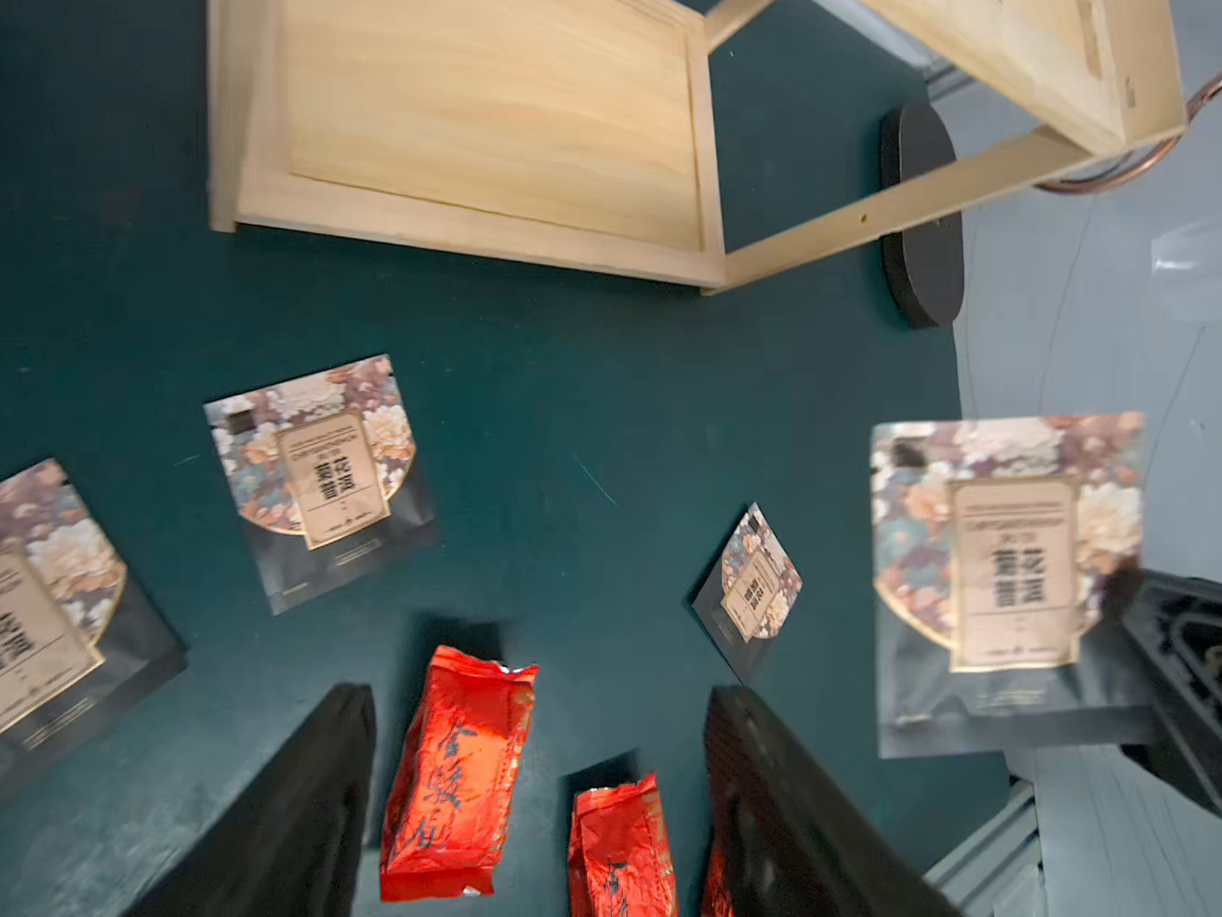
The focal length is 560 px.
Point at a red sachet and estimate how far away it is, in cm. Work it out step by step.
Position in the image: (621, 863)
Endpoints: (569, 855), (668, 845)
Size in pixels = sqrt((668 - 569)**2 + (855 - 845)**2) = 100 px
Actual size ~ 5.5 cm
Distance = focal length * actual size / size in pixels = 560 * 5.5 / 100 = 30.8 cm
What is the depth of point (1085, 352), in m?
0.53
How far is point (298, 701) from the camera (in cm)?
23.5
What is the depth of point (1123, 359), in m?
0.51
